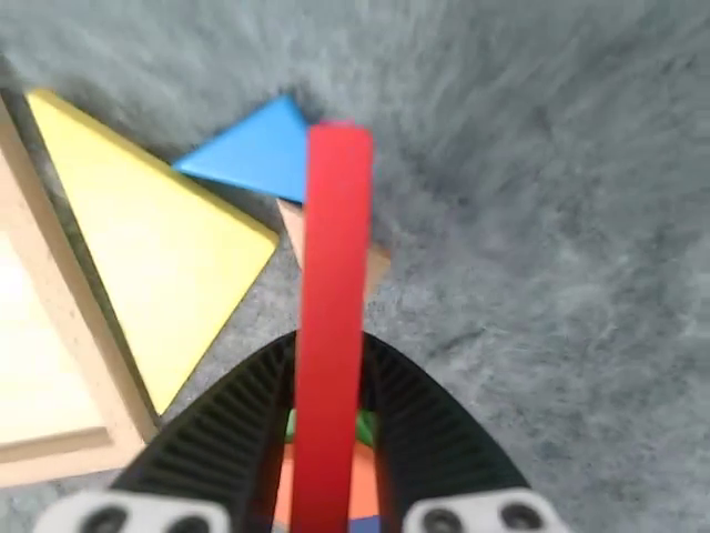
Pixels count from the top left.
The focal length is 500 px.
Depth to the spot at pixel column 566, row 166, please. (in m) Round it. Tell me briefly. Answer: Looks like 0.13 meters.
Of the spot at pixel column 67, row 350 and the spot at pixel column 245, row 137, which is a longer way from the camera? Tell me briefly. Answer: The spot at pixel column 67, row 350.
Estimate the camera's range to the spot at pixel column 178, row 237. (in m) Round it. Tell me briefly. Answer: I'd estimate 0.13 meters.
